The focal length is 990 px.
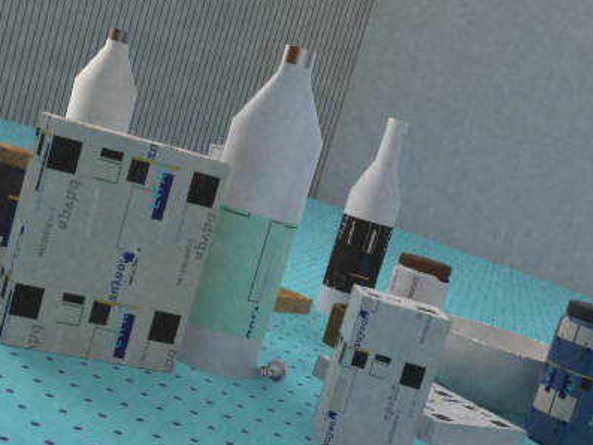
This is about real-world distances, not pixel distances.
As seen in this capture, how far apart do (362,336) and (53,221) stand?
268 millimetres

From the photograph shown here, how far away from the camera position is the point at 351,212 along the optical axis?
4.824 ft

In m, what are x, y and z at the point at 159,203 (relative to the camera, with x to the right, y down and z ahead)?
(-0.117, -0.016, 0.842)

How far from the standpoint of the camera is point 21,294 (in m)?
0.80

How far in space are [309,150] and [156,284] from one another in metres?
0.19

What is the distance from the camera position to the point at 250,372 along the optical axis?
0.94m

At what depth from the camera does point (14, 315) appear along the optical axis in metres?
0.80

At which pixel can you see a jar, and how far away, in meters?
(581, 380), 1.021 meters

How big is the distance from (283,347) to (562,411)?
30.9 centimetres

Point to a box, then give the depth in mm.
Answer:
(106, 245), 828 mm

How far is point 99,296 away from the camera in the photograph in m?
0.83

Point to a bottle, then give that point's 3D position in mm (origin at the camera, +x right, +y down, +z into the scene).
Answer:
(254, 221), at (-38, -1, 910)

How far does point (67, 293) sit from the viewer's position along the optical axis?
0.82m

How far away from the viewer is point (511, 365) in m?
1.10

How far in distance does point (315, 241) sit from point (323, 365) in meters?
1.64

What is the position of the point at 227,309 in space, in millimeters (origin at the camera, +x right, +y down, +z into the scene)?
(-63, 81, 916)

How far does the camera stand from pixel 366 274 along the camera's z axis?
1.47 m
